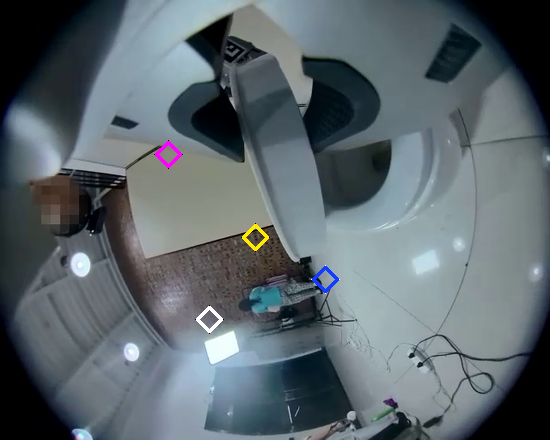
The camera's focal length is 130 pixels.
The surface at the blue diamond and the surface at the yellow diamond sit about one hundred forty-two centimetres from each other.
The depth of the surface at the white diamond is two hundred sixty-two centimetres.
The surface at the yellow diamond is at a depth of two hundred forty-four centimetres.
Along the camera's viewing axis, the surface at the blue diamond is one hundred eighty-one centimetres out.
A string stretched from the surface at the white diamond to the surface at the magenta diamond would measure three hundred fifty-five centimetres.
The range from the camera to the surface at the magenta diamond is seventy-nine centimetres.
